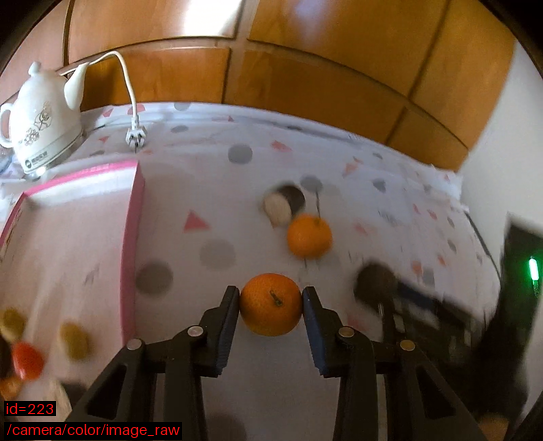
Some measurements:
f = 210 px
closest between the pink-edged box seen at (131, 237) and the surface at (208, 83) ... pink-edged box seen at (131, 237)
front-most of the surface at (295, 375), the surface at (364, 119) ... surface at (295, 375)
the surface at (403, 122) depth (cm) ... 37.1
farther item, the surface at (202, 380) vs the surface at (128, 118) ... surface at (128, 118)
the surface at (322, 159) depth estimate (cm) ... 27.1
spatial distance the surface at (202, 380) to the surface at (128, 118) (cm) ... 40.1
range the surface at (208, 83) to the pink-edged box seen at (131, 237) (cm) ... 32.0
